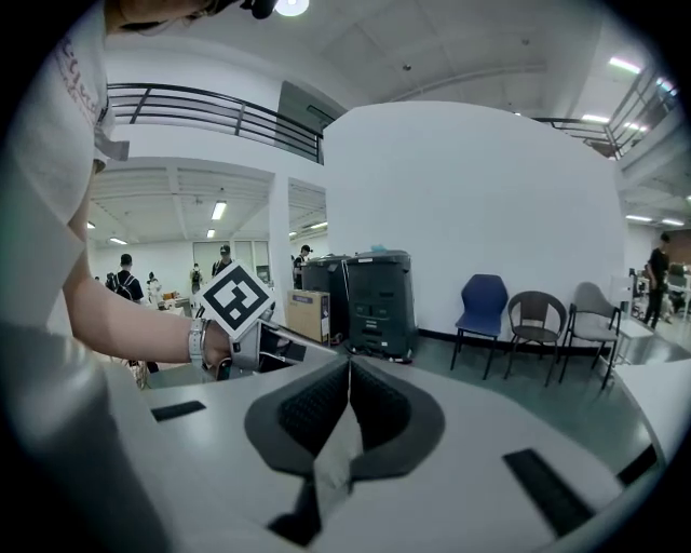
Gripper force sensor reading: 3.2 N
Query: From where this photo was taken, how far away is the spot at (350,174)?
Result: 234cm
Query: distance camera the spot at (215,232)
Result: 390cm
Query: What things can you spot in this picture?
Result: Chairs, dark bins, a cardboard box, people, railings, a square marker, gripper fingers
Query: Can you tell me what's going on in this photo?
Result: A fisheye view over a pale tabletop shows dark gripper fingers in front, a person's arm beside a black-and-white square marker, and a large white room with chairs, bins and people in the background.
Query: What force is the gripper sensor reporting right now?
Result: The gripper force sensor reads 3.2 N.
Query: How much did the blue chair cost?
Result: I can't tell the blue chair's price from a photo.
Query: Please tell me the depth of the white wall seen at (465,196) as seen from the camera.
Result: 138cm
